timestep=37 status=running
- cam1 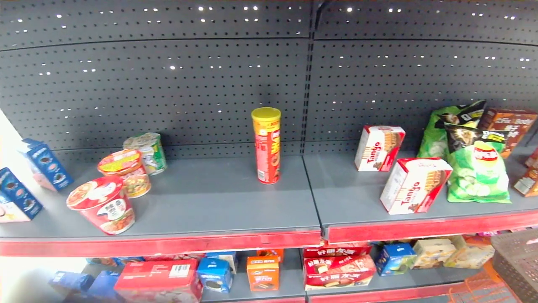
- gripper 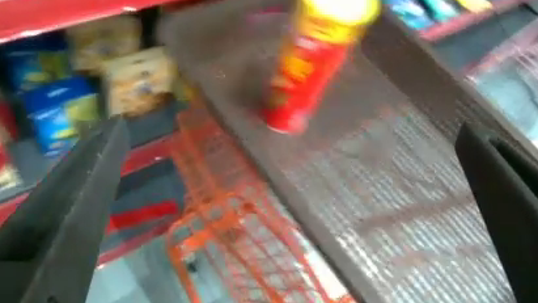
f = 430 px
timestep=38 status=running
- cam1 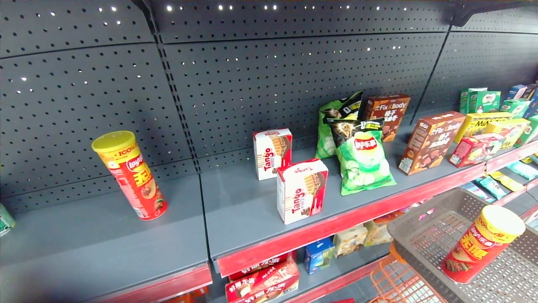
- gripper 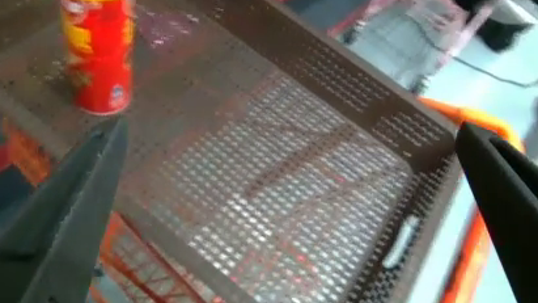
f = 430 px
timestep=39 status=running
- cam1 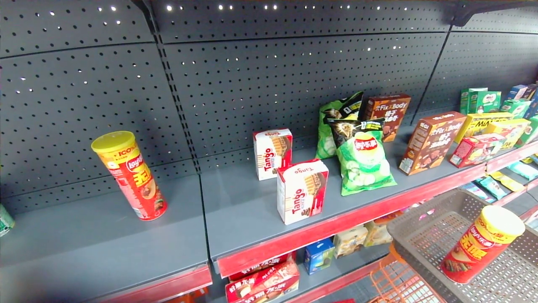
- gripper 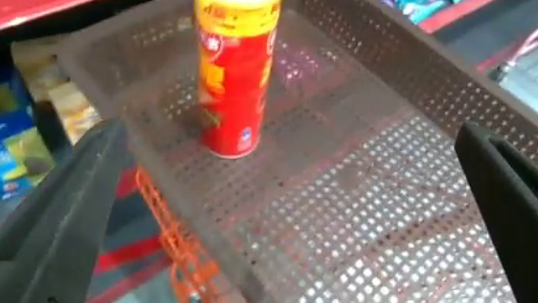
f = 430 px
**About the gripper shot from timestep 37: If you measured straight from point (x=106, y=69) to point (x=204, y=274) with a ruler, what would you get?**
65 centimetres.

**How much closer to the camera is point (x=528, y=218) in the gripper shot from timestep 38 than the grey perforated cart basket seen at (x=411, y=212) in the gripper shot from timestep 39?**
36 centimetres.

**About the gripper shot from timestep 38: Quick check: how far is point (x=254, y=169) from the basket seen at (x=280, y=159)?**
4 centimetres.

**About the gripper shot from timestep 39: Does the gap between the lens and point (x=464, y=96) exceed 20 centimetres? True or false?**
True.

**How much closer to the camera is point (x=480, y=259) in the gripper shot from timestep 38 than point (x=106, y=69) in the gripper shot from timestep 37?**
31 centimetres.

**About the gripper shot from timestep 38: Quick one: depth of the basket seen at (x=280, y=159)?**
54 centimetres.

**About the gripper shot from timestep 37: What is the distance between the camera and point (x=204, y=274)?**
115 centimetres.

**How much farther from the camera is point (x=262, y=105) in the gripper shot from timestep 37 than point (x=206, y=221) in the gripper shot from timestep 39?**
25 centimetres.

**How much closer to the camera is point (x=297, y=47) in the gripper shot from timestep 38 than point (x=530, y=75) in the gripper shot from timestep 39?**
107 centimetres.

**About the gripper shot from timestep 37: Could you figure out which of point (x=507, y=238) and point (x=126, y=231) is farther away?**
Point (x=126, y=231).

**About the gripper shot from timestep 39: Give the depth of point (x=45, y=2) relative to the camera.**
40 centimetres.

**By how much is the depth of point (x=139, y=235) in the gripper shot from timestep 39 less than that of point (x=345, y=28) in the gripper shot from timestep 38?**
75 centimetres.

